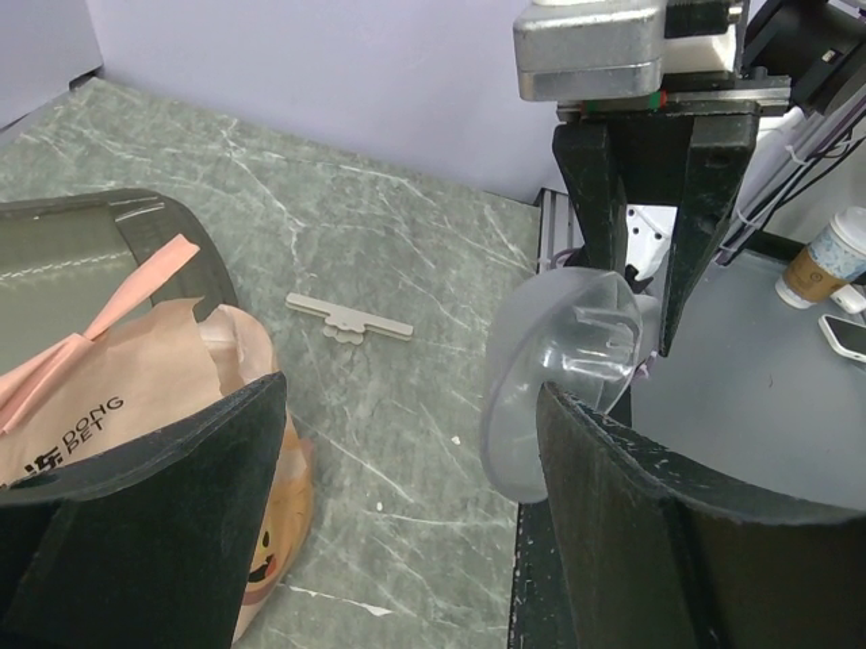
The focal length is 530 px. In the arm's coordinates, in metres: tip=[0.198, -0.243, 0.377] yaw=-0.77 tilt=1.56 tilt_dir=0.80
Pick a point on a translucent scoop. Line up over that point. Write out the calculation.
Translucent scoop: at (566, 330)
Where the gripper would land: (341, 626)
Error right in the picture ≈ 0.056 m
Error up in the picture ≈ 0.039 m
Picture right, in the arm's axes = (cos(yaw), sin(yaw)) = (cos(-0.77), sin(-0.77)) = (0.718, -0.696)
Picture up, in the arm's axes = (-sin(yaw), cos(yaw)) = (0.696, 0.718)
Move = error right * picture right + error up * picture up = 0.056 * (0.718, -0.696) + 0.039 * (0.696, 0.718) = (0.067, -0.011) m
Target = tip + move = (0.198, -0.243) + (0.067, -0.011) = (0.265, -0.254) m
Length of the move = sqrt(0.067^2 + (-0.011)^2) = 0.068 m
Lined up before moving (within 0.02 m)? 0.068 >= 0.02, so no
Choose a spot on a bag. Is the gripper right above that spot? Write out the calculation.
Bag: at (115, 381)
Where the gripper would land: (341, 626)
Error right in the picture ≈ -0.131 m
Error up in the picture ≈ 0.061 m
Picture right, in the arm's axes = (cos(yaw), sin(yaw)) = (cos(-0.77), sin(-0.77)) = (0.718, -0.696)
Picture up, in the arm's axes = (-sin(yaw), cos(yaw)) = (0.696, 0.718)
Move = error right * picture right + error up * picture up = -0.131 * (0.718, -0.696) + 0.061 * (0.696, 0.718) = (-0.052, 0.135) m
Target = tip + move = (0.198, -0.243) + (-0.052, 0.135) = (0.146, -0.108) m
Length of the move = sqrt((-0.052)^2 + 0.135^2) = 0.145 m
Lined up (within 0.02 m)? 0.145 >= 0.02, so no
